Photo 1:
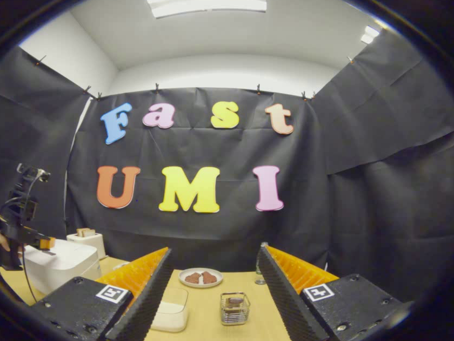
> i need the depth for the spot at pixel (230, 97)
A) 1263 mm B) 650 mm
A
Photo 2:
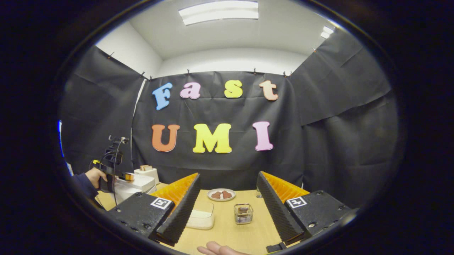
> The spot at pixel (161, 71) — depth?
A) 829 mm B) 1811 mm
B
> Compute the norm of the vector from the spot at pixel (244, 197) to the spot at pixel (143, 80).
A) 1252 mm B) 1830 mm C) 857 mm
B
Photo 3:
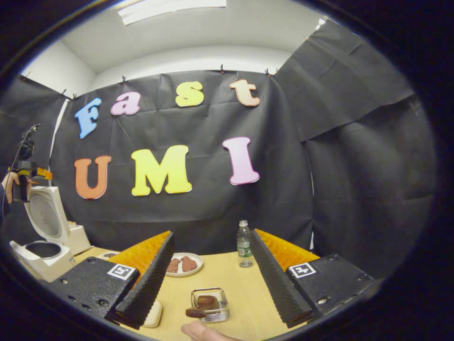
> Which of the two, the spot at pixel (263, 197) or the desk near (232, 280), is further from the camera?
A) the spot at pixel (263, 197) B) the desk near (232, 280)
A
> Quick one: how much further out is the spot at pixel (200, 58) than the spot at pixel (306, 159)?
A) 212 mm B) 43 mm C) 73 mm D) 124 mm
A
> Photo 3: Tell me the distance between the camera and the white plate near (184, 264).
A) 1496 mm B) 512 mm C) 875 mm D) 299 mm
B
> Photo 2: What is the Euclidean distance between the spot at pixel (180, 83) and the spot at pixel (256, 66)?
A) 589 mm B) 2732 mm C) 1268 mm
C
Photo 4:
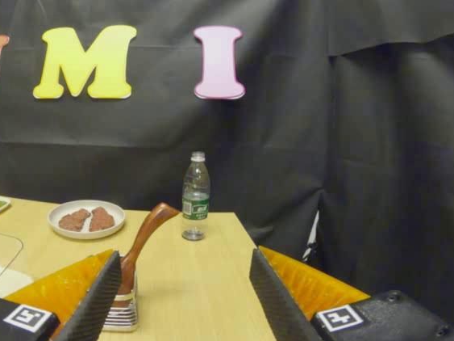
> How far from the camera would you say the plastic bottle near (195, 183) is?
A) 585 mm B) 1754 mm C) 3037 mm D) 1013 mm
A
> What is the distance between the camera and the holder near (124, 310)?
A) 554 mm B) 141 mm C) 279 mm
C
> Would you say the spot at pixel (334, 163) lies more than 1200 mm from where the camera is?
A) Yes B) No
B
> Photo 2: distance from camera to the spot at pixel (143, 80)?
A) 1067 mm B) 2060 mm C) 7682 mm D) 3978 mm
A
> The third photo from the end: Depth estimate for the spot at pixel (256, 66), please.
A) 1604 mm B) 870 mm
A
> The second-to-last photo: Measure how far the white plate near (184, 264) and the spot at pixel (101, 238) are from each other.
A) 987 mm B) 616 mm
B
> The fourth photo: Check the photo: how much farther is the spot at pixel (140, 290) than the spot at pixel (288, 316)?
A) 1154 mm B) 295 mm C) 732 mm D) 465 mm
B
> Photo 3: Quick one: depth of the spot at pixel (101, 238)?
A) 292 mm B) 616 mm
B
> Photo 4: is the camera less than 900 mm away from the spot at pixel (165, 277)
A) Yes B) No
A
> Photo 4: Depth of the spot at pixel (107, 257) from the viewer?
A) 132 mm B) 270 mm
A
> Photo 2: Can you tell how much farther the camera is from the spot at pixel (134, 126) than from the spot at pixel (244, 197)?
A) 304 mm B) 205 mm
A
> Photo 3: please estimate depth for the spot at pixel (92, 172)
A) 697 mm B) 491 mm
A
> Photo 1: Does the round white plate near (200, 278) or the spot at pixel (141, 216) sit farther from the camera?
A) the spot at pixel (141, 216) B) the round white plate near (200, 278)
A
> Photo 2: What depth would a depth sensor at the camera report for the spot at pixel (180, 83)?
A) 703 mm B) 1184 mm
B
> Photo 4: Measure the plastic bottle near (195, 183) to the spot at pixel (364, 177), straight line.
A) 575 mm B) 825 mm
A
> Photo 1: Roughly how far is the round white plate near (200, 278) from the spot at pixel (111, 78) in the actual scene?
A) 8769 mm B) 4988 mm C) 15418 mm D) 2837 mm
D
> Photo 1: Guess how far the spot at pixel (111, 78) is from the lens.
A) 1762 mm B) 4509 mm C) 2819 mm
A
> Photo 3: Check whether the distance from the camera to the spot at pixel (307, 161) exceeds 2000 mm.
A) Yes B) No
B
